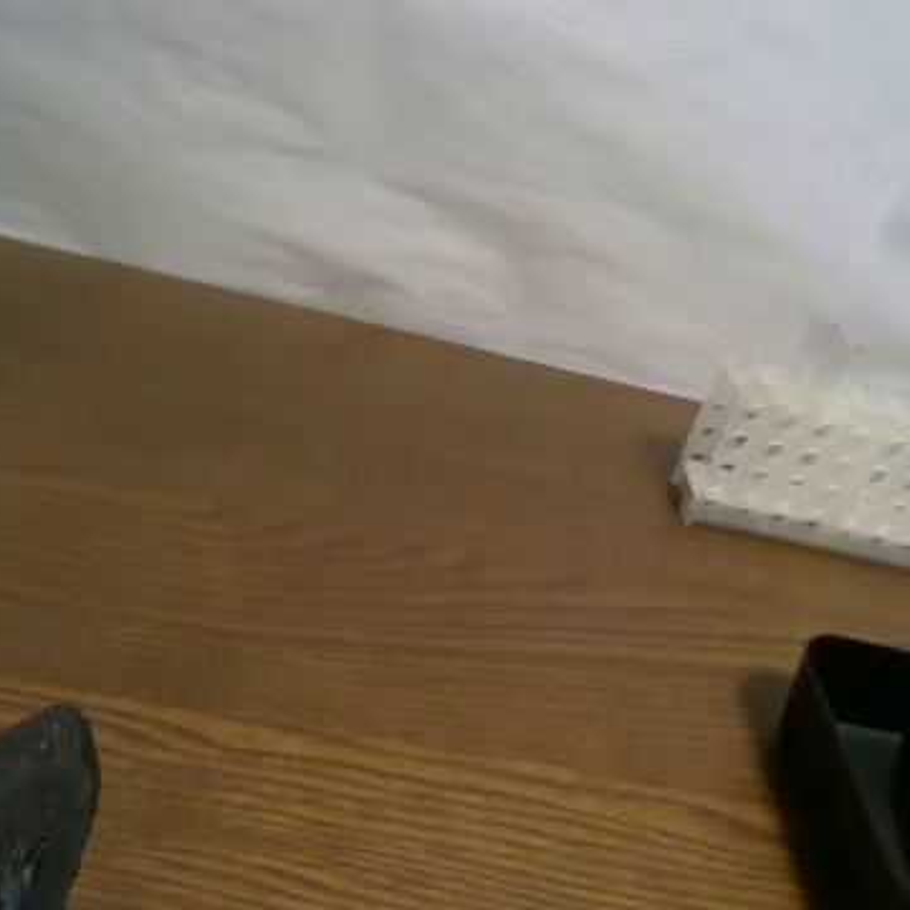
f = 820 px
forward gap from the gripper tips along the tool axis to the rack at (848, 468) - 37.7cm
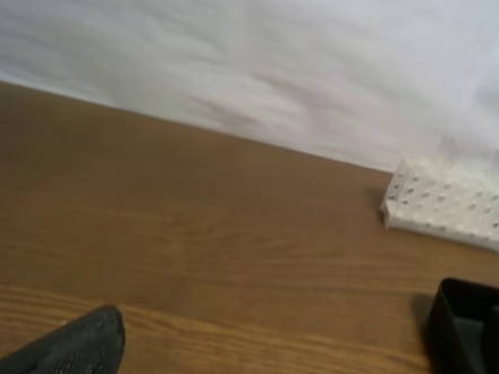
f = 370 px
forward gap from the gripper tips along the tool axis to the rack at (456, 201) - 37.6cm
